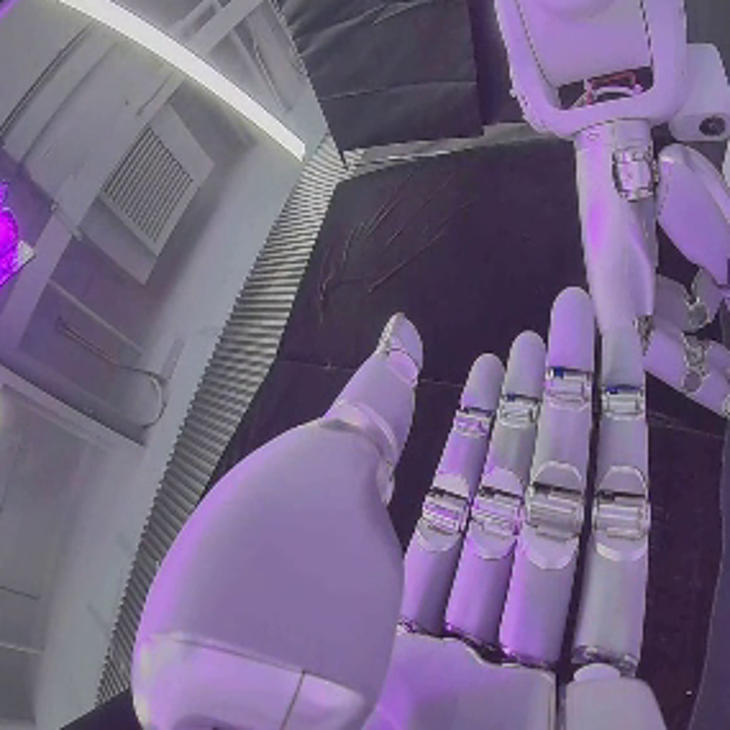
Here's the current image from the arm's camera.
Which is at less depth: the surface at (x=221, y=405) or the surface at (x=201, y=126)?

The surface at (x=221, y=405) sits closer.

Can you tell how much farther the camera is from the surface at (x=96, y=423) than from the surface at (x=436, y=219)? A rough figure will do.

0.4 m.

how far the surface at (x=311, y=162) from the surface at (x=221, y=405)
A rough figure will do.

About 1.2 m apart.

From this vantage point, how far off is the surface at (x=180, y=439)? A rough figure will do.

Roughly 1.5 m from the viewpoint.

Distance of the surface at (x=482, y=134) from camera < 3 m? (Y/N)

Y

Distance, the surface at (x=482, y=134) to the surface at (x=180, y=439)? A rough figure will do.

Best guess: 1.6 m.

What's the depth of the surface at (x=311, y=162) in this frame? A rough figure will do.

It's 1.9 m away.

How much distance lies between the surface at (x=201, y=126) and the surface at (x=436, y=219), point to point? A rough figure will do.

Somewhere around 1.7 m.

